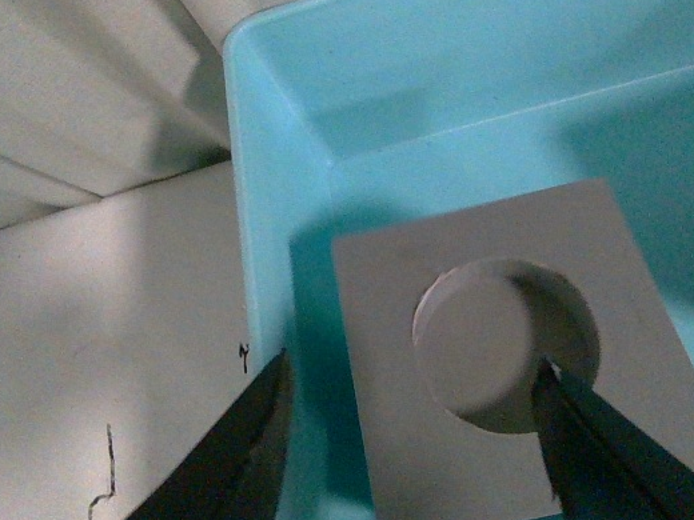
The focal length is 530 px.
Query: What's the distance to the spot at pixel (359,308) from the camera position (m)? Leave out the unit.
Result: 0.169
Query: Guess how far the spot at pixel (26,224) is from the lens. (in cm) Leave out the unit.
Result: 32.7
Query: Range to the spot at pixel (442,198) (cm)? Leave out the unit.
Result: 26.3
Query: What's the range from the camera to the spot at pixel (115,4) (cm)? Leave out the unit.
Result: 18.0
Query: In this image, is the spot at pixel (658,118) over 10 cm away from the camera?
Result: yep
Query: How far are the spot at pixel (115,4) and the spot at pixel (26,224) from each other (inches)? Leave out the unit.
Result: 7.9
